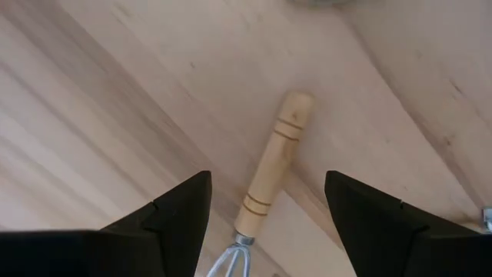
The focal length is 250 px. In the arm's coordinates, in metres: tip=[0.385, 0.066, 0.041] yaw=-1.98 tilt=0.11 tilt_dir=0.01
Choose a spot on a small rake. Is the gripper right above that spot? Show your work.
Small rake: pixel (264, 201)
Going straight down, the gripper lands at: (268, 155)
Gap right in the picture ≈ -0.002 m
Gap up in the picture ≈ -0.027 m
Picture right, in the arm's axes = (cos(yaw), sin(yaw)) = (cos(-1.98), sin(-1.98)) = (-0.398, -0.917)
Picture up, in the arm's axes = (-sin(yaw), cos(yaw)) = (0.917, -0.398)
Move = gap right × picture right + gap up × picture up = -0.002 × (-0.398, -0.917) + (-0.027) × (0.917, -0.398) = (-0.024, 0.013) m
New position = tip + move = (0.385, 0.066) + (-0.024, 0.013) = (0.361, 0.079) m
Distance to move = √((-0.024)² + 0.013²) = 0.027 m
Lined up (within 0.02 m)? 0.027 ≥ 0.02, so no
